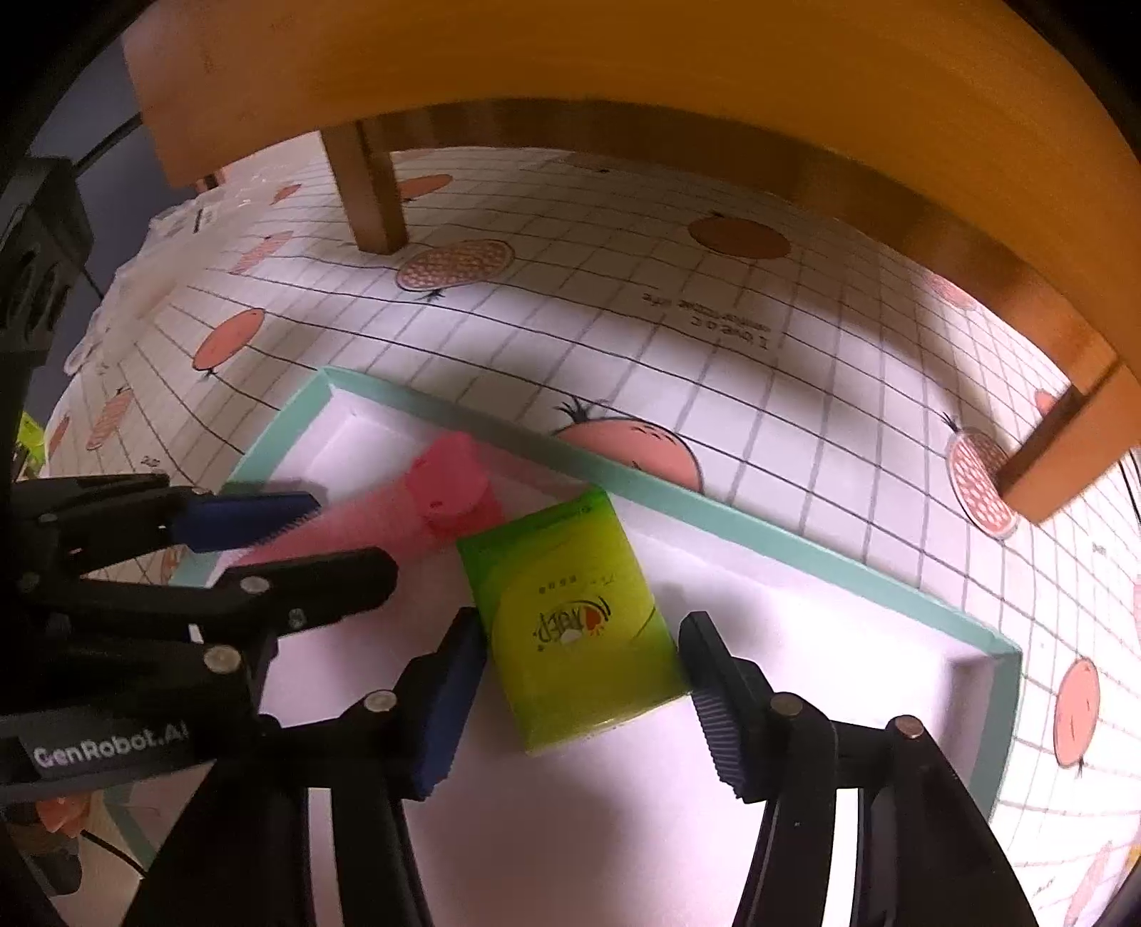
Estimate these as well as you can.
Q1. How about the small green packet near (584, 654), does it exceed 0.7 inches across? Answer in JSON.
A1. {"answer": true}

